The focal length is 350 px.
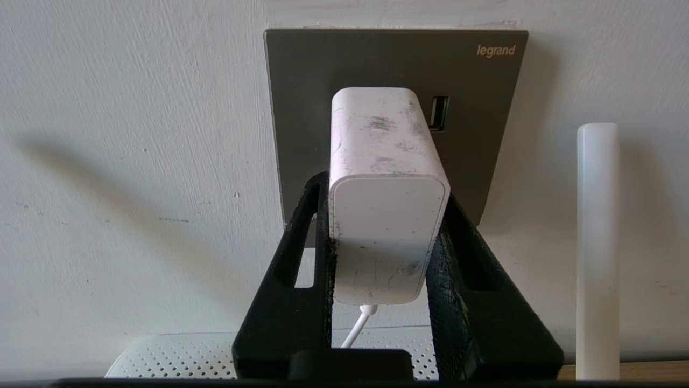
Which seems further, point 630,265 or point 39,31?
point 630,265

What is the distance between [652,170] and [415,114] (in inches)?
4.60

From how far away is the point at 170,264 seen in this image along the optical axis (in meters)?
0.17

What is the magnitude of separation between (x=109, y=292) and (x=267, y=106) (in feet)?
0.44

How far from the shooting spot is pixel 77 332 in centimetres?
19.6

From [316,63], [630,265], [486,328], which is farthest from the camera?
[630,265]

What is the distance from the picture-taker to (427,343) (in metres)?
0.19

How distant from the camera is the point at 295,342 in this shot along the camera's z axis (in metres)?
0.07

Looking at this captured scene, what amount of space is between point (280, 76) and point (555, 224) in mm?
138

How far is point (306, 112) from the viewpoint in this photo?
0.13 metres

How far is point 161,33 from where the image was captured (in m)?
0.12

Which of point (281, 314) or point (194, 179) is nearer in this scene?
point (281, 314)

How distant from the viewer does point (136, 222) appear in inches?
6.33

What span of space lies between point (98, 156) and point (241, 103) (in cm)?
6.7

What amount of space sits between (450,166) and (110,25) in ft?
0.44

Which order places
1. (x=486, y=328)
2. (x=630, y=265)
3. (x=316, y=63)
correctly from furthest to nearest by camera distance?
1. (x=630, y=265)
2. (x=316, y=63)
3. (x=486, y=328)

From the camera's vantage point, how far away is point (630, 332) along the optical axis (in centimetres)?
19.9

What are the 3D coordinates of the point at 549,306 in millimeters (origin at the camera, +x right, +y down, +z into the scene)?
(109, 58, 189)

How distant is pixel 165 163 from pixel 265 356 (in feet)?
0.36

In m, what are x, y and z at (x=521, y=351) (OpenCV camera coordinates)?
(0.033, 0.029, 0.066)

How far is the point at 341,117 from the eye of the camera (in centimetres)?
10.9

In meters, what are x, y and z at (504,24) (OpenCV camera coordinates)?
(0.055, -0.061, 0.121)
